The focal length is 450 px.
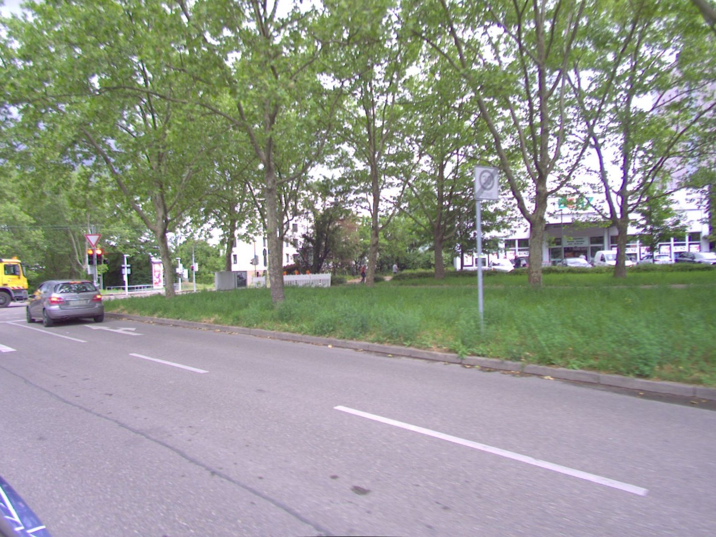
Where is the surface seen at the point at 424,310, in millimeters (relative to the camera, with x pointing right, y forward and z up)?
(1538, 10428, -953)

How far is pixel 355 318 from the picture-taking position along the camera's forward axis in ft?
30.1

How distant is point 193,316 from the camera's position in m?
14.0

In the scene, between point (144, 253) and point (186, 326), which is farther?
point (144, 253)

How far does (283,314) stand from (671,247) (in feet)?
158

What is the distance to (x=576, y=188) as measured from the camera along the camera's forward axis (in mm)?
25231

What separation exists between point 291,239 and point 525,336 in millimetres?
30109

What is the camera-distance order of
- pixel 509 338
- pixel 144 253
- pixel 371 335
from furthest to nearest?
1. pixel 144 253
2. pixel 371 335
3. pixel 509 338

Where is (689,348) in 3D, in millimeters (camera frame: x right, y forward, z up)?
(4552, 6171, -1066)

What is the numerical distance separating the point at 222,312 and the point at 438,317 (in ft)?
23.1

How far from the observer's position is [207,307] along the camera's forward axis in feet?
50.7

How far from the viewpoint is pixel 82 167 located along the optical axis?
21.1 metres

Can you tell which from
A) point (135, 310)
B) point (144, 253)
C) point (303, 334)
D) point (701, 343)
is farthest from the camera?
point (144, 253)

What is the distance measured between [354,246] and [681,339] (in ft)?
128

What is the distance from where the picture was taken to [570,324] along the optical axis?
272 inches

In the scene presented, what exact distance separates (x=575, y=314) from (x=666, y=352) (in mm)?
3198

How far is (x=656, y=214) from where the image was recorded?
3341 centimetres

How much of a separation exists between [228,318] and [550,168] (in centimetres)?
1184

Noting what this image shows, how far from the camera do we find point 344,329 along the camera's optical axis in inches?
384

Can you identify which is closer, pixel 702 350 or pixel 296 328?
pixel 702 350

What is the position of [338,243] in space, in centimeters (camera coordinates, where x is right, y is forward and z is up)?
(-162, 3599, 196)

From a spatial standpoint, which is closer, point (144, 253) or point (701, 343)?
point (701, 343)

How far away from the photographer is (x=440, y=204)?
30279 mm
